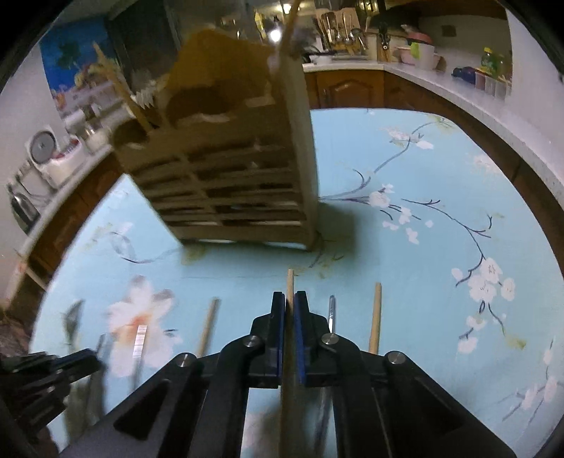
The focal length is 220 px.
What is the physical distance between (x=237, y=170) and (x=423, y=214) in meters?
0.17

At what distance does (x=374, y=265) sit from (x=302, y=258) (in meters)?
0.06

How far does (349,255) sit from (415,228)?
0.07 metres

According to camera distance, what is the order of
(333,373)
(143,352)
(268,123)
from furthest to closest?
(143,352), (268,123), (333,373)

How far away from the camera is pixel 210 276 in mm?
177

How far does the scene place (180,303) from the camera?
16.4 cm

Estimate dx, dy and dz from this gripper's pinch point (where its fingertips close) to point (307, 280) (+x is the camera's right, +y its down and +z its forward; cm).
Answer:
(1.4, -0.8, 2.8)

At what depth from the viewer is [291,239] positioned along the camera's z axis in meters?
0.17

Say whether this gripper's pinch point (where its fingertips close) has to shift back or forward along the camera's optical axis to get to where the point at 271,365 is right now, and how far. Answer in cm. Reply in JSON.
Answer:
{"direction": "back", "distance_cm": 6.4}

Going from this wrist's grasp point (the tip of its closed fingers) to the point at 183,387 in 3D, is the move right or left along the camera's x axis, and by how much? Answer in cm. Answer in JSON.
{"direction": "left", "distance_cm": 3.2}

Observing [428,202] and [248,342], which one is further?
[428,202]

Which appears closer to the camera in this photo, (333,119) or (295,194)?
(295,194)

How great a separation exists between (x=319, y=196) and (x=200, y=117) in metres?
0.14

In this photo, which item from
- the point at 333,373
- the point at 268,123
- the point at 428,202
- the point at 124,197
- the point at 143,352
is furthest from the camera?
the point at 124,197

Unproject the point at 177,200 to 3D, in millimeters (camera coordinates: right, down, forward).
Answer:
(-92, -35, 165)

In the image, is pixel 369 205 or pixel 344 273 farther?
pixel 369 205

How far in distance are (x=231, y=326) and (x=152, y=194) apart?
0.13 meters

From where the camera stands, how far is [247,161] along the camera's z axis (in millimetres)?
125

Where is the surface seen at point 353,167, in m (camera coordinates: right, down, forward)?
(0.079, -0.087, 0.235)

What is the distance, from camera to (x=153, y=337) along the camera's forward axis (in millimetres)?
146

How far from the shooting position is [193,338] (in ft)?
0.47

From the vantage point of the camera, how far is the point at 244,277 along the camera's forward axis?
0.17m

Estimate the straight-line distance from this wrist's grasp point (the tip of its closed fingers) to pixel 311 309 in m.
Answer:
0.02

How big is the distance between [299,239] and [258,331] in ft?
0.33

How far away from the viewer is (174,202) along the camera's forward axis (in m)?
0.17

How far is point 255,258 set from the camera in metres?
0.18

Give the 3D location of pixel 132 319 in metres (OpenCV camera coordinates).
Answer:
(-0.147, 0.074, 0.161)
